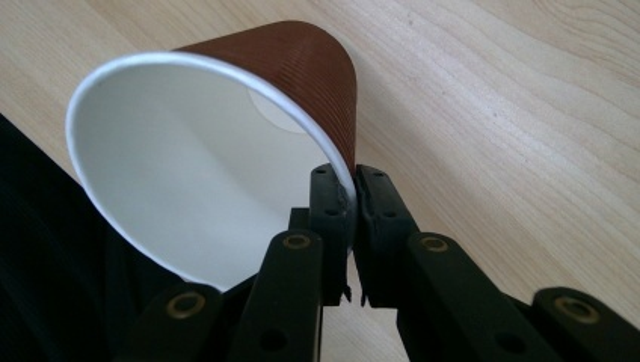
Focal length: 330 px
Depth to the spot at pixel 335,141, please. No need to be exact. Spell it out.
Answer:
four inches
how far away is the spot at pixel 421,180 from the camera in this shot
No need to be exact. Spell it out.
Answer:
eight inches
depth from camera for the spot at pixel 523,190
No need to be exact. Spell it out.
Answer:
eight inches
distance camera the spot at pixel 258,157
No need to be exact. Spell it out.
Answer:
seven inches
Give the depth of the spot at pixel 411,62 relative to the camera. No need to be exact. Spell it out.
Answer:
eight inches
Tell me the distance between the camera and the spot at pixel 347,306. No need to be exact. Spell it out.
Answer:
eight inches
